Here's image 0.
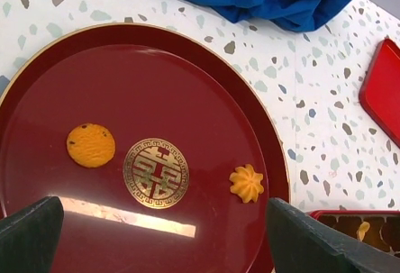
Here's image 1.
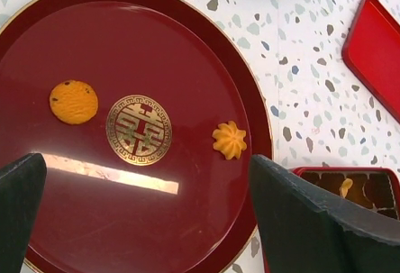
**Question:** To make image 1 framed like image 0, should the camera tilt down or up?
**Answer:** up

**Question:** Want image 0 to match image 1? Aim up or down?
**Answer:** down

